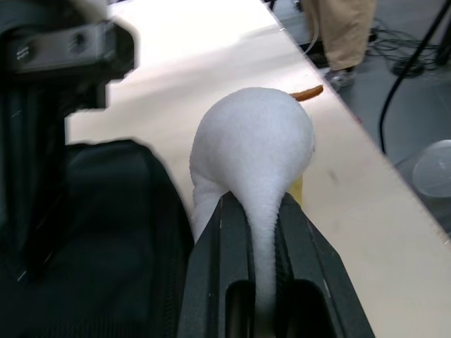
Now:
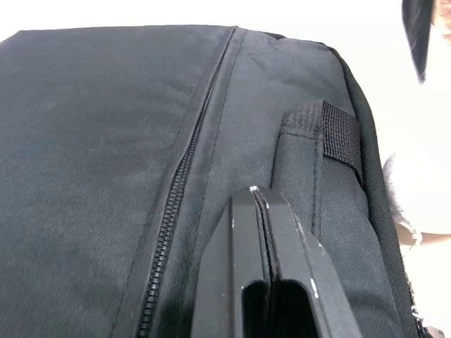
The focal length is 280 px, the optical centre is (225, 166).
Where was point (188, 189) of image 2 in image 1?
out of view
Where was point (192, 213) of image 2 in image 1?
out of view
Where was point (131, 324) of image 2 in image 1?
on the gripper
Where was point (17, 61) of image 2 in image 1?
out of view
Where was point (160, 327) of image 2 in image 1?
on the gripper
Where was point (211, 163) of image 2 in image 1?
out of view
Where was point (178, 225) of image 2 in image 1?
out of view
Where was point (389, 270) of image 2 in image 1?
on the gripper
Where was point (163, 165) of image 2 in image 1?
out of view
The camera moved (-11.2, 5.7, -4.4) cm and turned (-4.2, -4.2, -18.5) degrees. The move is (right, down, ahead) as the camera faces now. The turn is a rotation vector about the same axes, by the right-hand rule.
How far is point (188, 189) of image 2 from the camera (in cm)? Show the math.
Match in image 1: out of view, so can't triangulate
Estimated depth ~ 10.3 cm
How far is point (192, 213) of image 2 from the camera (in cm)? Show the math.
Match in image 1: out of view, so can't triangulate
Estimated depth ~ 9.5 cm
